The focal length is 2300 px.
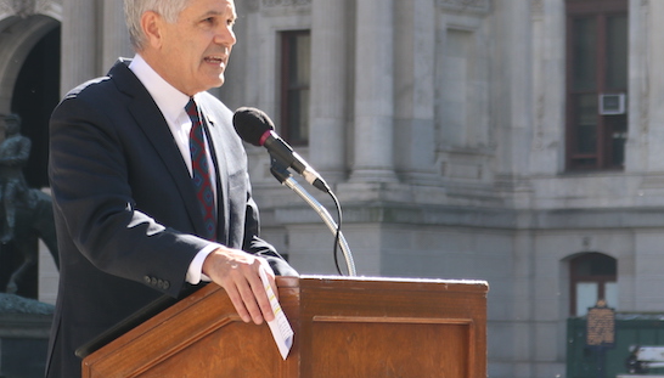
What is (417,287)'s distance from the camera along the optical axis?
5.64 meters

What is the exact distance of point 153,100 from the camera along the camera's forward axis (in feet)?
20.5

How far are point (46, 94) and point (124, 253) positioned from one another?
51.6 metres

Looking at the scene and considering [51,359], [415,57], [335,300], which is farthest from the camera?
[415,57]

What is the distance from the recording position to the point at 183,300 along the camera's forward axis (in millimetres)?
5494

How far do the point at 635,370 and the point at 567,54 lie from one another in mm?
9058

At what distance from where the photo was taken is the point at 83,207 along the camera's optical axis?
235 inches

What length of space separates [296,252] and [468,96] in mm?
4990

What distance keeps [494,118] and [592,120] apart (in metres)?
2.10

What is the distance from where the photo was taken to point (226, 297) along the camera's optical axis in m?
5.36

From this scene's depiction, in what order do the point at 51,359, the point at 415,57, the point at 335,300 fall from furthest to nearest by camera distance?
the point at 415,57 > the point at 51,359 > the point at 335,300

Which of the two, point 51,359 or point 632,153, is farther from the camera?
point 632,153

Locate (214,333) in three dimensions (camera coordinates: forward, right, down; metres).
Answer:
(5.43, -0.28, 0.34)

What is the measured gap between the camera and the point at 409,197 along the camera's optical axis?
4659 centimetres

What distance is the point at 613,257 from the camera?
4824cm

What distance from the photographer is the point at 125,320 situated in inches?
224

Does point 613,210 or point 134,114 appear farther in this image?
point 613,210

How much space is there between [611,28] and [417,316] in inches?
1733

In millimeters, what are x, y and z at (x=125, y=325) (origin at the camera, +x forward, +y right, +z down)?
(5673, -509, 336)

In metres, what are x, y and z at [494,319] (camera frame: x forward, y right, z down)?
(47.86, 3.38, 2.71)

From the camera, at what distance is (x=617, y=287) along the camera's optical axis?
1893 inches

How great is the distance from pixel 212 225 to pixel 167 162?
8.6 inches

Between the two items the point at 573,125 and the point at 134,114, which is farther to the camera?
the point at 573,125
